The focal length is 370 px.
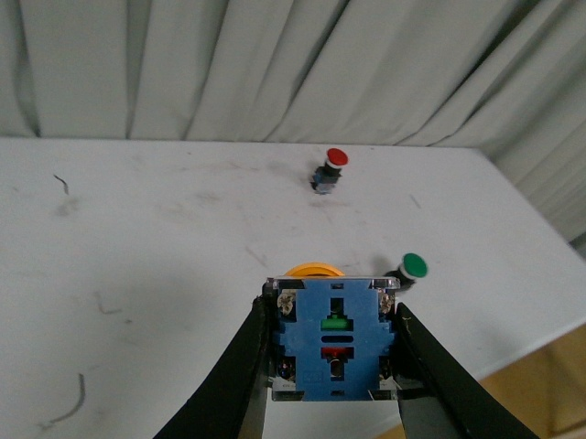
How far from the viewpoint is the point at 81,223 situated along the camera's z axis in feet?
1.42

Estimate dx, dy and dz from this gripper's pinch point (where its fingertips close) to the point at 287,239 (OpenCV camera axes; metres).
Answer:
(-0.017, 0.000, 0.436)

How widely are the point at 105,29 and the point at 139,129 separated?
6.42 inches

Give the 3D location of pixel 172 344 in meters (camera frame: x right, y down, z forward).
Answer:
(-0.128, 0.126, 0.383)

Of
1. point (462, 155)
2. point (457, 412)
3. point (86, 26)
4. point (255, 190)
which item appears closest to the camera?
point (457, 412)

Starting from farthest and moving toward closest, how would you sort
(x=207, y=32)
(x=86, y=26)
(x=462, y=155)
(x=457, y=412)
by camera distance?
(x=462, y=155) → (x=207, y=32) → (x=86, y=26) → (x=457, y=412)

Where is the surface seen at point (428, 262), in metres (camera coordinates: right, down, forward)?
(0.223, 0.062, 0.604)

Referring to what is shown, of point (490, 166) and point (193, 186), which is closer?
point (193, 186)

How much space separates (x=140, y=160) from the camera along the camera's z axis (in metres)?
0.53

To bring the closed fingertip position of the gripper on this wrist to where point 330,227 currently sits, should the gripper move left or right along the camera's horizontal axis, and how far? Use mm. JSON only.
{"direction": "right", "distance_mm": 49}

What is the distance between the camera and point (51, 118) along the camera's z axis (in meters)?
0.46

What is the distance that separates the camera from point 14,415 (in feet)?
0.99

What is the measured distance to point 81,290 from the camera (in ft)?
1.26

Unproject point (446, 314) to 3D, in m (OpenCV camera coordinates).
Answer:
(0.229, 0.134, 0.543)

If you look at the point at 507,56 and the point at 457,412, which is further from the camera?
the point at 507,56

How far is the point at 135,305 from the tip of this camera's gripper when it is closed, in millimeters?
351

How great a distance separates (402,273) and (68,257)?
406 mm

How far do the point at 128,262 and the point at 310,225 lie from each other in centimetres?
26.8

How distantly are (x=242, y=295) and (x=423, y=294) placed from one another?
281mm

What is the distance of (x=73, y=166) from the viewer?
1.572ft

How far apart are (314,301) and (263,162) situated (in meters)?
0.56

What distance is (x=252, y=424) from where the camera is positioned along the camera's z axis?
0.07 m

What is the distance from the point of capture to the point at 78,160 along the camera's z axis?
0.49 m

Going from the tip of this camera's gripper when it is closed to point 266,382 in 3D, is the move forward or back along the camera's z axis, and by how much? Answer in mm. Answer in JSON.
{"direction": "back", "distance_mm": 18}

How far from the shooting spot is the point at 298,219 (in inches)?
22.44

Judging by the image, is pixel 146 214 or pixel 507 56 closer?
pixel 146 214

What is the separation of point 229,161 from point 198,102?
4.19 inches
